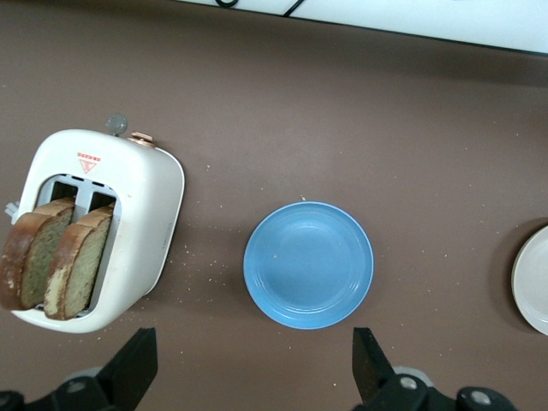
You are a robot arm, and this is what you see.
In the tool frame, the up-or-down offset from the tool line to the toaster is 3 inches up.
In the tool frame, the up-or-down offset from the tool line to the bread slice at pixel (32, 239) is 1 inch up.
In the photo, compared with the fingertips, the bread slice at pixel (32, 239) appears higher.
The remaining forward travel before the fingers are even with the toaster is 7 inches.
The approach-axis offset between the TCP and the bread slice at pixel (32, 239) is 5 inches.
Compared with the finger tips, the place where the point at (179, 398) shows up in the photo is lower.
